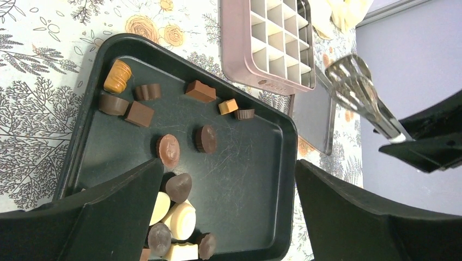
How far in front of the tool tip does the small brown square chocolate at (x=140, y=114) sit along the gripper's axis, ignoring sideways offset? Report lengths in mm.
85 millimetres.

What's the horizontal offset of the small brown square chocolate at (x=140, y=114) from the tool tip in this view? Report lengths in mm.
Left 91 millimetres.

